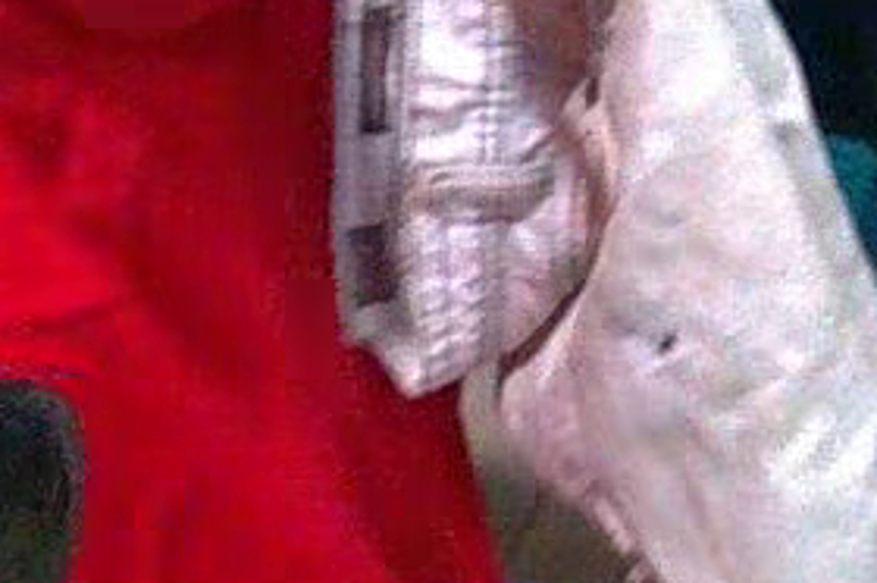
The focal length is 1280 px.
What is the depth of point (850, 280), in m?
0.383
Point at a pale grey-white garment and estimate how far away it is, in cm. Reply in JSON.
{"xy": [590, 202], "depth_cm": 38.9}
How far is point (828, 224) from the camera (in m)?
0.378
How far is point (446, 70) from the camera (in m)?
0.402
